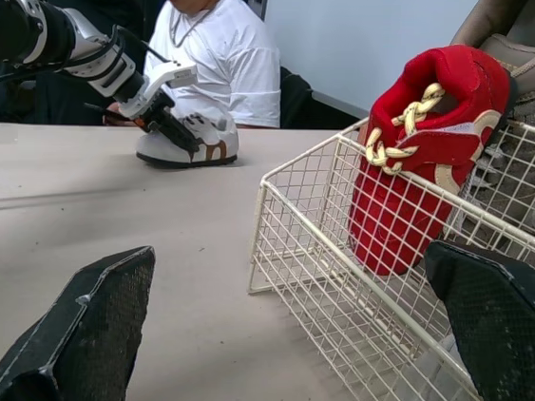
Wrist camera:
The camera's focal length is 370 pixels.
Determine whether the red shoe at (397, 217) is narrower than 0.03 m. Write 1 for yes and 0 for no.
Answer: 0
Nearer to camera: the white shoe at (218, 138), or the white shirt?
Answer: The white shoe.
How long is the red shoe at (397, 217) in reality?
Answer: 0.156 m.
